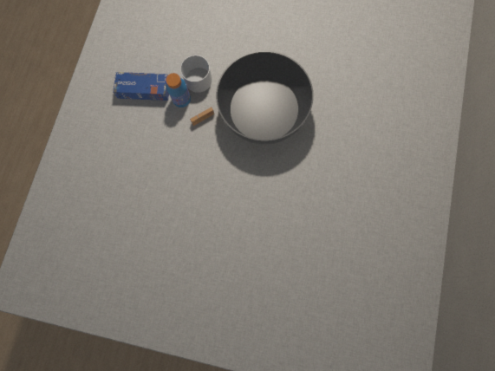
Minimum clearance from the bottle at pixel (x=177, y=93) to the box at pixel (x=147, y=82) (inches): 0.4
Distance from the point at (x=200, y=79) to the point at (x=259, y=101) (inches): 5.9
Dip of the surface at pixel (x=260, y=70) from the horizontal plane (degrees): 65
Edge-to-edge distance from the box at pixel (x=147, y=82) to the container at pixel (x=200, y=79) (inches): 1.3
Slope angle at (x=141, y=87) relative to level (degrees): 0
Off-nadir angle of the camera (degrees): 12
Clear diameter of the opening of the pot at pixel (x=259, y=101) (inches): 7.9
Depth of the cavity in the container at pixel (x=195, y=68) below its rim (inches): 2.2
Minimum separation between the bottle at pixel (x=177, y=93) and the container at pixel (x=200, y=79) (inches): 0.3
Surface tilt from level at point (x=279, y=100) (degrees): 0
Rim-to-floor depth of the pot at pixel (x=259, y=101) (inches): 3.1
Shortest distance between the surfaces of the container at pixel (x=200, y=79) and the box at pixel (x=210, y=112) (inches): 2.1
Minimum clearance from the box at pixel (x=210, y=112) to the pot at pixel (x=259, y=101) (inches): 0.8
